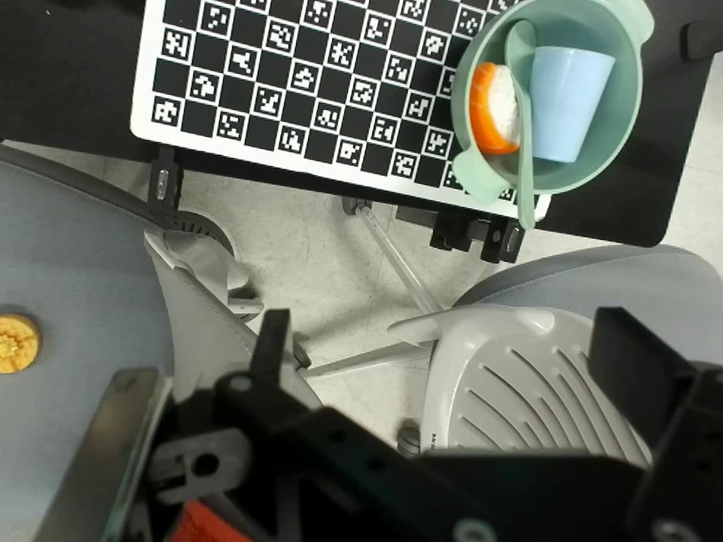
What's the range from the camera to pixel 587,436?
Approximately 21.7 in.
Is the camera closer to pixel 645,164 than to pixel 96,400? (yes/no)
Yes.
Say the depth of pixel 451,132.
Approximately 18.2 in.
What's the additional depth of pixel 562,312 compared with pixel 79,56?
It's 6.8 in farther away.
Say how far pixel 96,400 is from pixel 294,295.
Best guess: 22.4 in.
